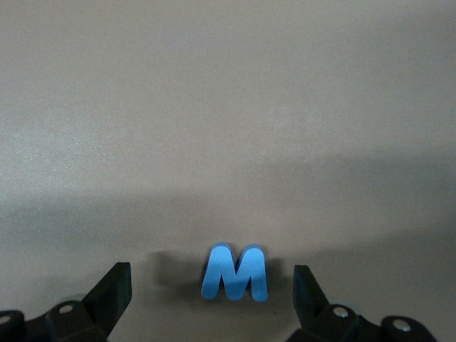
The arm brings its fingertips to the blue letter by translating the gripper 2 cm right, 1 cm up and 0 cm back.
